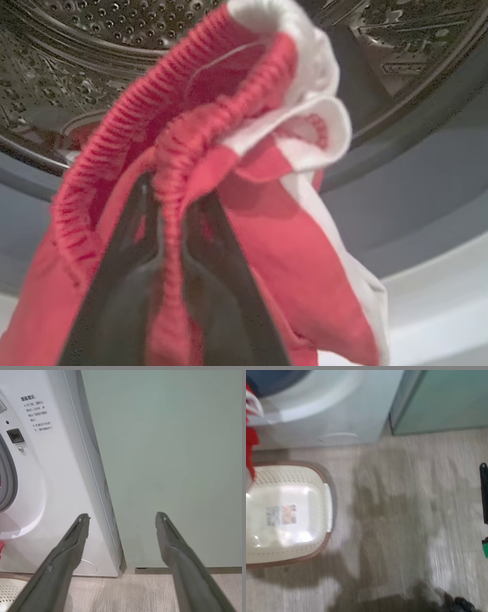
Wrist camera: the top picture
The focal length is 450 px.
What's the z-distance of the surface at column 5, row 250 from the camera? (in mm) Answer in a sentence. Along the camera's viewing axis, the surface at column 5, row 250 is 209 millimetres out.
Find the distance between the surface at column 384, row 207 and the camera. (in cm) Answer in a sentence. Looking through the camera, the surface at column 384, row 207 is about 24.2 centimetres away.
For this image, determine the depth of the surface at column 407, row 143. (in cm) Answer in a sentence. The z-distance from the camera to the surface at column 407, row 143 is 24.9 centimetres.
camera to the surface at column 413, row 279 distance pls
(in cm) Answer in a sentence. The surface at column 413, row 279 sits 26.6 centimetres from the camera.
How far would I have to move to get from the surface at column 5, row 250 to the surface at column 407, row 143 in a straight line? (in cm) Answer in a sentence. distance from the surface at column 5, row 250 to the surface at column 407, row 143 is roughly 21.0 centimetres
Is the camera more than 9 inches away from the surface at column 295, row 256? nope
